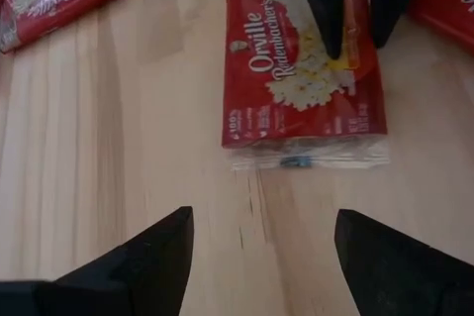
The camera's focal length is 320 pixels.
<question>How much left-right adjustment before the fingers are lined up with the red popcorn bag located at (42,8), in inches?</question>
<answer>Should be 9.0 inches left.</answer>
<question>Would a 20 inches advance of the TCP along its approach vector fall short of the red popcorn bag located at (42,8)? Reply YES or NO.</question>
<answer>NO</answer>
